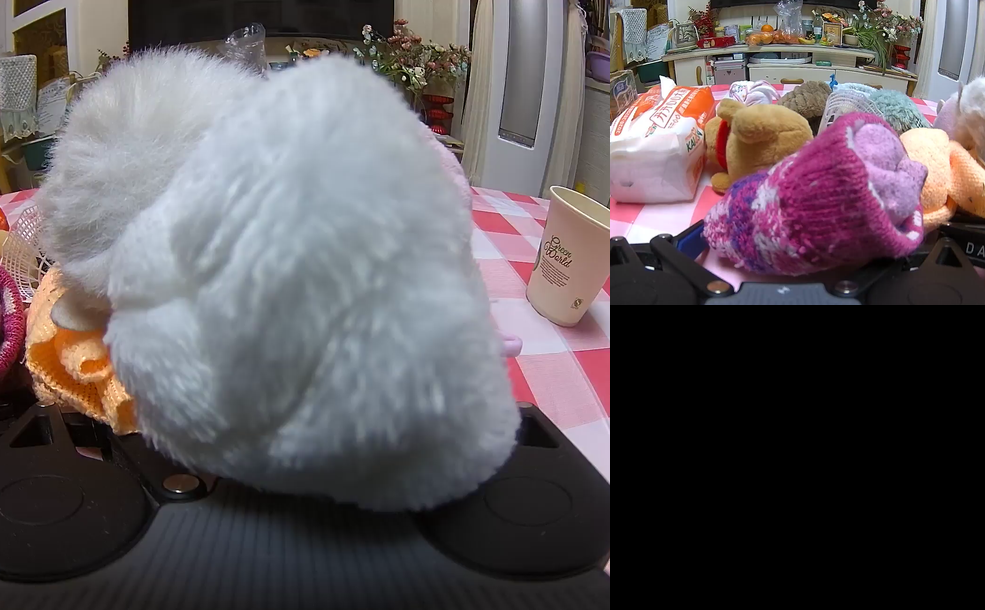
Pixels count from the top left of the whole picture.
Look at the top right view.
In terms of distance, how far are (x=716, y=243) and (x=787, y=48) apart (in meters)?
1.28

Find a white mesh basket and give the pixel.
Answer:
(848,105)

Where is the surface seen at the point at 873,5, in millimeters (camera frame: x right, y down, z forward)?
(543, -1040, 1201)

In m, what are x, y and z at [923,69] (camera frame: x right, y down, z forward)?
(0.856, -0.579, 1.204)

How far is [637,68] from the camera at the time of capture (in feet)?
3.95

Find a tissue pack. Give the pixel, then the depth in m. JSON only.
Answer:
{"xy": [654, 149], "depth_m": 0.131}

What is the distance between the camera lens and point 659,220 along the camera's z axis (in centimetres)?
14.6

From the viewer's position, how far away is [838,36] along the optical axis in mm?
1238

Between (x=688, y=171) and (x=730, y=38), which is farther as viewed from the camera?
(x=730, y=38)

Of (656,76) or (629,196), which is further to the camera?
(656,76)

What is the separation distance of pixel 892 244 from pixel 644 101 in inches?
8.61

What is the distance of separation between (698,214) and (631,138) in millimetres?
82

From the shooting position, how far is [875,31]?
1.23 m

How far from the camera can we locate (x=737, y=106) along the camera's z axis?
0.500 feet

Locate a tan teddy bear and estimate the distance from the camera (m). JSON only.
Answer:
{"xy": [755, 137], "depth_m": 0.137}

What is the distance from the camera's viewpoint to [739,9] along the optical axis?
126.6cm

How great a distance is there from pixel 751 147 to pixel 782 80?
3.992ft

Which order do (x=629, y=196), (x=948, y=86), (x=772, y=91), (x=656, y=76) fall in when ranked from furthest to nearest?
1. (x=656, y=76)
2. (x=948, y=86)
3. (x=772, y=91)
4. (x=629, y=196)

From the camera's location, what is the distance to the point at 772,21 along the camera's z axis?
52.67 inches

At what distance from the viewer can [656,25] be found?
1.22 metres

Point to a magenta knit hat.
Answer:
(813,201)

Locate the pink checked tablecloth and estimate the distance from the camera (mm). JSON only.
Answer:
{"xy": [648, 216], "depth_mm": 147}
